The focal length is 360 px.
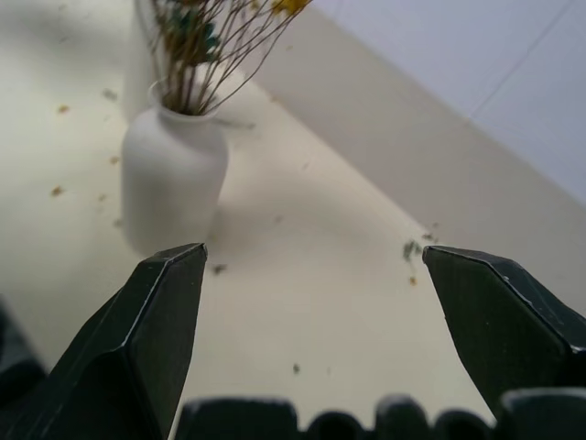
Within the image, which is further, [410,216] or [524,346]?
[410,216]

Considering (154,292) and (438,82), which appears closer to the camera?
(154,292)

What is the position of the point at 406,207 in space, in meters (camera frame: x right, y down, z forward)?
(0.166, -0.017, 0.509)

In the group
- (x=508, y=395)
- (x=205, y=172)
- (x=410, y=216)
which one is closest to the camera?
(x=508, y=395)

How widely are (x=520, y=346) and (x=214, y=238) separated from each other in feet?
1.038

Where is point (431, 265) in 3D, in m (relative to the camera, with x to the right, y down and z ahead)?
(0.041, 0.013, 0.103)

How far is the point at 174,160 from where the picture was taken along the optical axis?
0.807 feet

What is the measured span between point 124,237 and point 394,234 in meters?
0.320

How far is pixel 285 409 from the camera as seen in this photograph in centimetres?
5.2

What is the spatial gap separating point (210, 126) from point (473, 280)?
22.0 centimetres

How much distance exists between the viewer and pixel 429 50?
0.654m

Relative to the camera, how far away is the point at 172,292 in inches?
2.96

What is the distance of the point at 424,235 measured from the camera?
19.10 inches

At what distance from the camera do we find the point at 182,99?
248mm

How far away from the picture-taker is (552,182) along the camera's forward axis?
24.52 inches

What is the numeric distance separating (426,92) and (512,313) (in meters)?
0.689

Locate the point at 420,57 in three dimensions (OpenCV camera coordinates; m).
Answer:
(0.247, -0.303, 0.668)

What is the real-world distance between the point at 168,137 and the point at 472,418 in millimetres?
236

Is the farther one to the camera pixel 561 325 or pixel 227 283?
pixel 227 283

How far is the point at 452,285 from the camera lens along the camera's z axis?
0.090 metres

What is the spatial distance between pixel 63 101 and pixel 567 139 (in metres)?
0.741

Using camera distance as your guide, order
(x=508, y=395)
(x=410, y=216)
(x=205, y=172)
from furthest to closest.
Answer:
(x=410, y=216) → (x=205, y=172) → (x=508, y=395)

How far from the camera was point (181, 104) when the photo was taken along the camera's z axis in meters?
0.251
